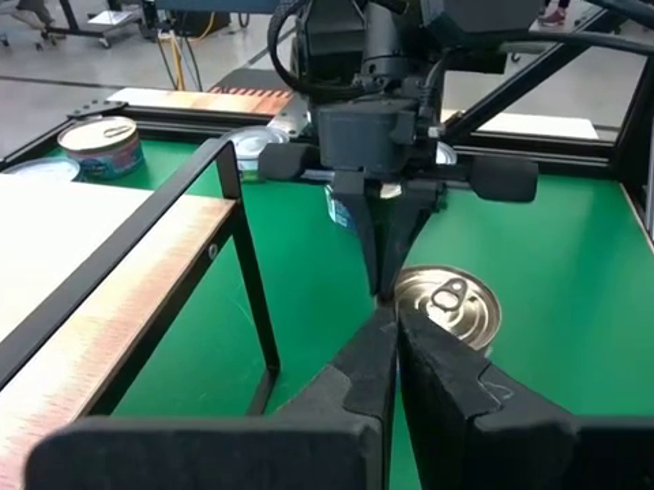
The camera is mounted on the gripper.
Estimate how far from the lens the surface at (x=525, y=346) is. [cm] 32
distance from the surface at (x=45, y=244) to the surface at (x=162, y=361), in cm? 15
What's the z-distance of the surface at (x=532, y=76) from the camera, in cm? 44
What's the distance from my viewpoint to the surface at (x=71, y=97), in cm? 288
From where this photo was taken, how far away is the surface at (x=226, y=129), in cm? 60
Is the surface at (x=45, y=244) nearer the camera than the surface at (x=162, y=361) is? Yes or no? yes
Check: the surface at (x=3, y=223) nearer than 10cm to camera? Yes or no? no
Please compute the straight-line distance between the surface at (x=3, y=223) and the surface at (x=226, y=129). [cm] 41
